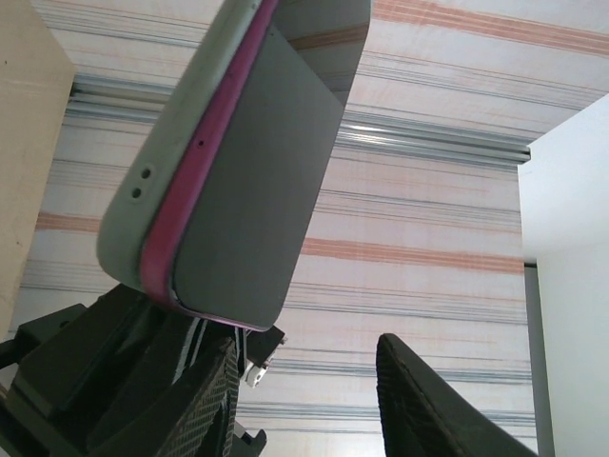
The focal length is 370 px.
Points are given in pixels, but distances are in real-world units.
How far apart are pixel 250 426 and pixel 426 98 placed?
666mm

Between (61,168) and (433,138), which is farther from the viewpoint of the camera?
(433,138)

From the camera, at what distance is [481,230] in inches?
31.23

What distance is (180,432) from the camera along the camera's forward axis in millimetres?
66

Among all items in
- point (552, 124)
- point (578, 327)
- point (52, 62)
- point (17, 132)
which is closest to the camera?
point (17, 132)

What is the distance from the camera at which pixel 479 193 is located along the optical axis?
81.3 cm

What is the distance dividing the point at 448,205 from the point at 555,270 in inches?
67.32

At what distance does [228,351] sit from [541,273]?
99.58 inches

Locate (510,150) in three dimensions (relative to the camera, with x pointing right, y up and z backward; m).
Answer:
(0.467, 0.167, -0.820)

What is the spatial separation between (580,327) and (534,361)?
0.392 m

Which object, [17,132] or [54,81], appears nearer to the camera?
[17,132]

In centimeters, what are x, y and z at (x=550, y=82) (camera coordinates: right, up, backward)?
(42.2, 24.3, -62.0)

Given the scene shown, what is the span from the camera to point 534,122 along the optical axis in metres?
0.734

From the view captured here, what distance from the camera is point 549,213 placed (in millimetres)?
1479

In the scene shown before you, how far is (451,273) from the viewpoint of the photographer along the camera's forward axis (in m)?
0.761

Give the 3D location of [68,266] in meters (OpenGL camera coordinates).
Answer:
(-0.412, -0.071, -0.653)

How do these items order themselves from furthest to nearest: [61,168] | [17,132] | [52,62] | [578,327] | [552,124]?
[578,327] > [552,124] > [61,168] > [52,62] > [17,132]

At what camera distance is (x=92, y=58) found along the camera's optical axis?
2.096ft

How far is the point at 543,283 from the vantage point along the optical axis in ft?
7.023

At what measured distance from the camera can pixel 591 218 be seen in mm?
1506

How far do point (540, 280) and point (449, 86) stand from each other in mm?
1988

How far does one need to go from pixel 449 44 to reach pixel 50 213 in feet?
2.407
